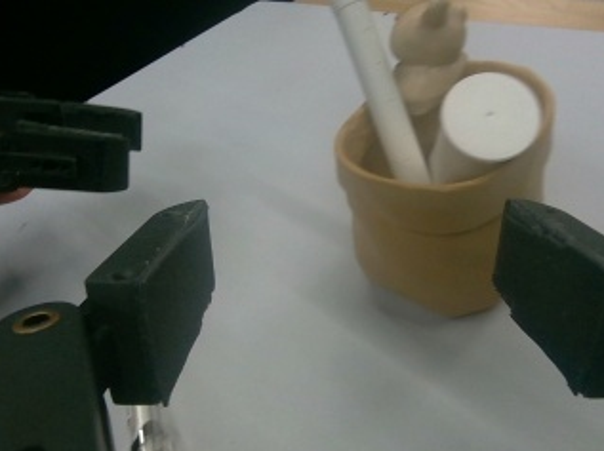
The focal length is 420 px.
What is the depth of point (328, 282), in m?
0.200
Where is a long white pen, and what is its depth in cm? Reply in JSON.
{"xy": [385, 105], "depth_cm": 14.9}
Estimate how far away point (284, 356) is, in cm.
17.8
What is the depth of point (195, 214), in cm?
9.1
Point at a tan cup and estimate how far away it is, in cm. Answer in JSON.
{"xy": [425, 225], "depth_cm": 12.9}
